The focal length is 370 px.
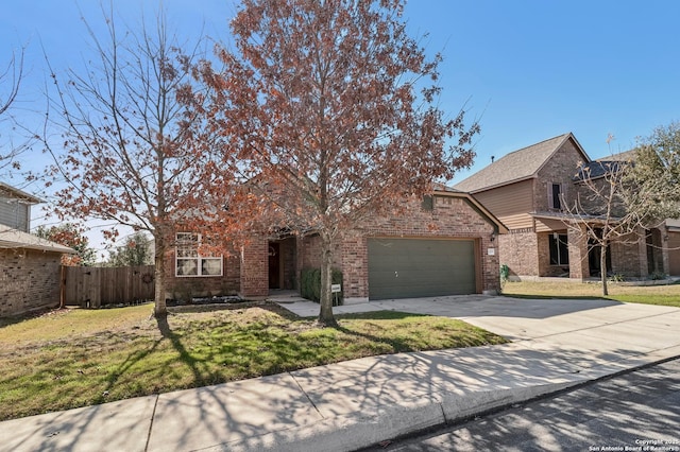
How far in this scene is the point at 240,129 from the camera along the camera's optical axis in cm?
678

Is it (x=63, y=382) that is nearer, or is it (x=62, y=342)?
(x=63, y=382)

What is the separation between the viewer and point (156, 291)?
31.7 ft

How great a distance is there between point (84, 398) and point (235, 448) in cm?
232

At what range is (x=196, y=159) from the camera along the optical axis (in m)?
9.02

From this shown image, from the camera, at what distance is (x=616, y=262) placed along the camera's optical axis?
20.7 m

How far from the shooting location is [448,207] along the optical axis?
14.2 meters

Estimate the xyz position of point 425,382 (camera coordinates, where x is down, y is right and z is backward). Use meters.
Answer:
(2.03, 1.11, -4.80)

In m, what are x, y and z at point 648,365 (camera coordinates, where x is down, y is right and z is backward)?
(2.19, 4.83, -5.79)

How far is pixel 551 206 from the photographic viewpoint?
864 inches

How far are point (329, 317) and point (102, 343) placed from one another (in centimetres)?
441

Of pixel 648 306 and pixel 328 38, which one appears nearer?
pixel 328 38

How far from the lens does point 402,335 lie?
23.5 feet

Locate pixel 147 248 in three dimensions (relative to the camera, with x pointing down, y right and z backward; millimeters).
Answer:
(1322, -11161, -21422)

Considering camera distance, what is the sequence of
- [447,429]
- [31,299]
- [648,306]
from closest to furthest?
[447,429]
[648,306]
[31,299]

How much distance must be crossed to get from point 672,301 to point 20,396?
16.1 metres

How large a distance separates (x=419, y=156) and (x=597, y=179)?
20.9 meters

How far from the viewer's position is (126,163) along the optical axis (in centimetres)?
902

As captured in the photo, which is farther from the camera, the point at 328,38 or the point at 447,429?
the point at 328,38

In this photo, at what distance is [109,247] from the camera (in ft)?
31.7

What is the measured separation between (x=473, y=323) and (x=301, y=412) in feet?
19.3

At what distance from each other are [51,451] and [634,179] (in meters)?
25.8

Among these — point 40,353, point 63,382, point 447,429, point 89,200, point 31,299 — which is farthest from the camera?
point 31,299
